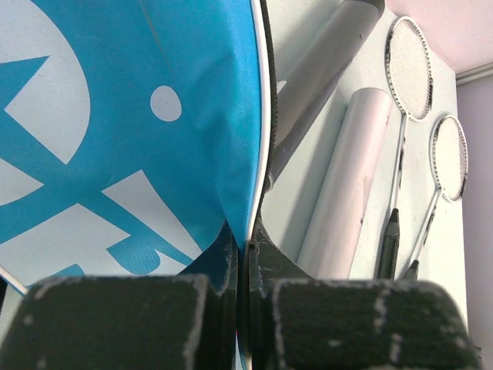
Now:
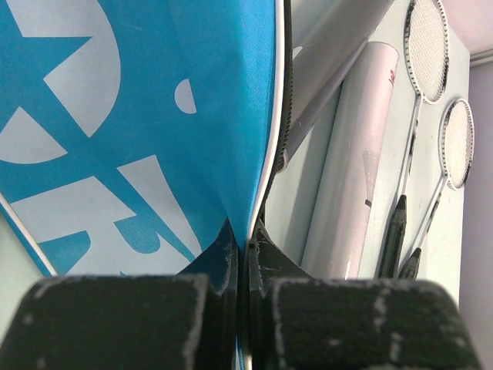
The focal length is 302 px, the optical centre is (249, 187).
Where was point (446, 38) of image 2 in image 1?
[428, 60]
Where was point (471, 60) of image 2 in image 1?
[457, 79]
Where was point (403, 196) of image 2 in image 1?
[395, 210]
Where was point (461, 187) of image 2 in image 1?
[458, 200]
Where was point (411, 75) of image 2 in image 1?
[395, 96]
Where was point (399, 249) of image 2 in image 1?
[394, 261]
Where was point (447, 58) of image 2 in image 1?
[431, 79]
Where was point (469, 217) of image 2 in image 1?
[470, 229]
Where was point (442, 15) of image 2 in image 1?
[422, 41]
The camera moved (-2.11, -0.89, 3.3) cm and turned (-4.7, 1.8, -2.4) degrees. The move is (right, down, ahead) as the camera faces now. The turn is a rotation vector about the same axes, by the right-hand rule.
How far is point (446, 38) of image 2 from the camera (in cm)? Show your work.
Same point in image 1: (428, 60)
Lens distortion: small
Corrected for the turn = (428, 60) rotated by (4.7, -1.8, 2.4) degrees = (428, 40)
Parallax in x = 428 - 446 = -18 px
Pixels from centre = 428 - 249 = 179 px
Depth = (focal length * move right - pixels from centre * move ahead) / parallax = (302 * (-2.11) - 179 * 3.3) / (-18) = (-637.22 - 590.7) / (-18) = -1227.92 / (-18) = 68.2 cm
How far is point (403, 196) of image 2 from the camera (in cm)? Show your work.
Same point in image 1: (395, 210)
Lens distortion: small
Corrected for the turn = (395, 210) rotated by (4.7, -1.8, 2.4) degrees = (382, 191)
Parallax in x = 382 - 403 = -21 px
Pixels from centre = 382 - 249 = 133 px
Depth = (focal length * move right - pixels from centre * move ahead) / parallax = (302 * (-2.11) - 133 * 3.3) / (-21) = (-637.22 - 438.9) / (-21) = -1076.12 / (-21) = 51.2 cm
